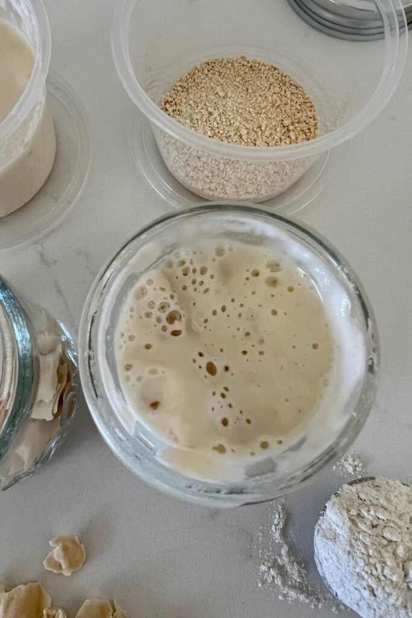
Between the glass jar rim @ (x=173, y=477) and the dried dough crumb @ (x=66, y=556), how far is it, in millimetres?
86

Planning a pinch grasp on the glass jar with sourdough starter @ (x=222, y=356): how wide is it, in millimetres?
108

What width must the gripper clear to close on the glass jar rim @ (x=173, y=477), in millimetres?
106

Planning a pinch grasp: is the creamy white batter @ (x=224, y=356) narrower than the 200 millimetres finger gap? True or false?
True

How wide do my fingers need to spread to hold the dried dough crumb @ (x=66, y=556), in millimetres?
18

